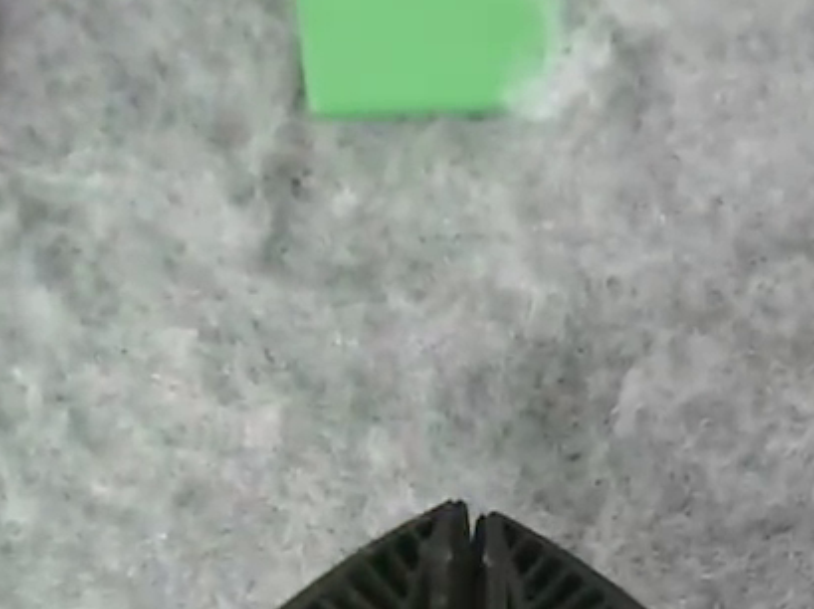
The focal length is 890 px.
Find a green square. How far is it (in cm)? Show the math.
Pixel: (424, 18)
Opposite edges: (299, 15), (552, 15)
Size in the image = 552 - 299 = 253 px
Real size ≈ 3.3 cm
Distance from the camera = focal length · real size / size in the image = 890 · 3.3 / 253 = 11.6 cm
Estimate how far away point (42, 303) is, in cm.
12.9
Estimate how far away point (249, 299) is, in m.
0.132
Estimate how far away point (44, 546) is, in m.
0.136
